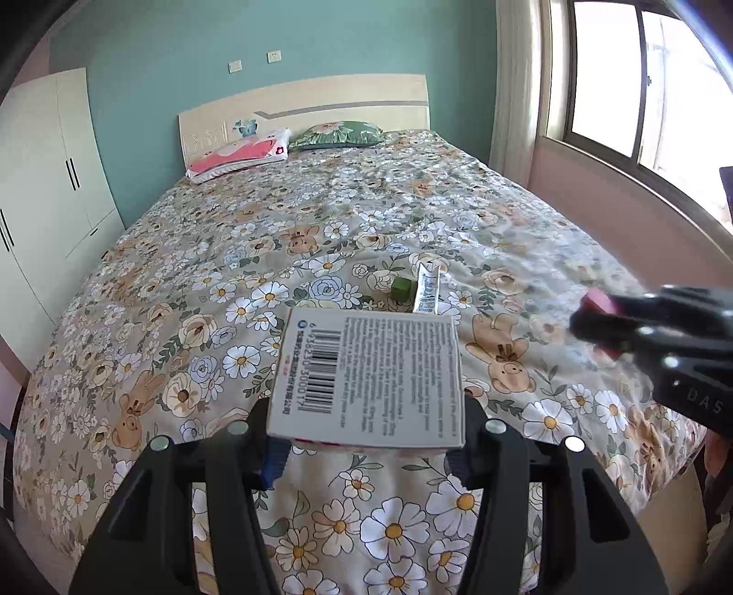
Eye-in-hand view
closer one? pixel [407, 173] / the barcode at [324, 372]
Answer in JSON.
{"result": "barcode at [324, 372]"}
how far away is pixel [246, 457] from the camera in this shot
Answer in metres. Answer in JSON.
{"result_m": 0.07}
Hey, which is nearer the camera, pixel [453, 142] or pixel [255, 89]? Answer in JSON.
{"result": "pixel [255, 89]"}
Which is the closer of the two, pixel [438, 144] or pixel [422, 123]? Answer in JSON.
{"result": "pixel [438, 144]"}
How far back from the lens is pixel [360, 93]? Answer in metres. Answer in JSON.
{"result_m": 1.51}
